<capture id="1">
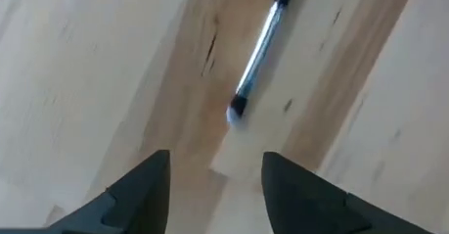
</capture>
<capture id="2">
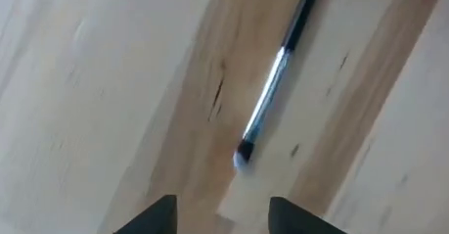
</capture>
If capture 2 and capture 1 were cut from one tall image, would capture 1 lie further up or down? Down.
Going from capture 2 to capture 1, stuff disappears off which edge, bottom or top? Top.
